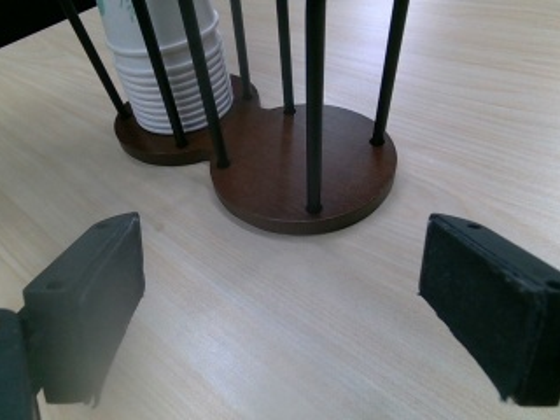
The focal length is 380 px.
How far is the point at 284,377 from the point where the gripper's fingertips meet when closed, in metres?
0.069

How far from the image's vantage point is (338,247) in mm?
190

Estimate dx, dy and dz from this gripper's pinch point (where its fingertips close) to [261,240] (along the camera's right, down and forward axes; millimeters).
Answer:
(-9, 9, 84)

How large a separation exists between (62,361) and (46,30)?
54.0cm

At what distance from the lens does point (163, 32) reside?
206 mm

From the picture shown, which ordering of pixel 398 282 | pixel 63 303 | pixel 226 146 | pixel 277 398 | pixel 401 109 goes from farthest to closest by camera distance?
pixel 401 109, pixel 226 146, pixel 398 282, pixel 277 398, pixel 63 303

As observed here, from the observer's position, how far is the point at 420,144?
0.786ft

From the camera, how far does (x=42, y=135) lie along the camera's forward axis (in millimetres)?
286

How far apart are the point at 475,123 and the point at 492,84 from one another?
5.1cm

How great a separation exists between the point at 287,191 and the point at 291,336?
0.077 meters

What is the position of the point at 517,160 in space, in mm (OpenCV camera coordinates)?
(132, -28, 224)

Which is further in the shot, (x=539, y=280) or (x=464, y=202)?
(x=464, y=202)

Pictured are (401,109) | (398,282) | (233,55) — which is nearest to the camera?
(398,282)

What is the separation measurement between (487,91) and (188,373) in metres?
0.262

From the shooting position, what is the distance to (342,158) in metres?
0.219

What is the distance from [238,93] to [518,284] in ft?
0.794

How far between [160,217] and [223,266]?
0.054 metres

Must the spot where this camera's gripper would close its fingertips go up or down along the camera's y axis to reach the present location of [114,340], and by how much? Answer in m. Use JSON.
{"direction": "down", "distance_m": 0.021}

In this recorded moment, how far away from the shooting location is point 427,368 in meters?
0.148

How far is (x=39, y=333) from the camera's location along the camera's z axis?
0.062m

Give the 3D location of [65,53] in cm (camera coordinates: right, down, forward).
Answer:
(-23.6, -17.3, 39.8)

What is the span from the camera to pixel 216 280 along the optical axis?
0.181 m

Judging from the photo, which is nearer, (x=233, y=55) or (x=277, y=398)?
(x=277, y=398)

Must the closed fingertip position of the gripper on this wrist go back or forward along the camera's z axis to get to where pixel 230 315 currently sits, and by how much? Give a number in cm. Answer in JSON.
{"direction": "forward", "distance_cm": 5.5}

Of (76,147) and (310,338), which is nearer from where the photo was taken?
(310,338)

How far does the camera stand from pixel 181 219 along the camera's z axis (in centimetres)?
21.1

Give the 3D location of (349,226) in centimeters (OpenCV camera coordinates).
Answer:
(3.5, 0.9, 19.8)
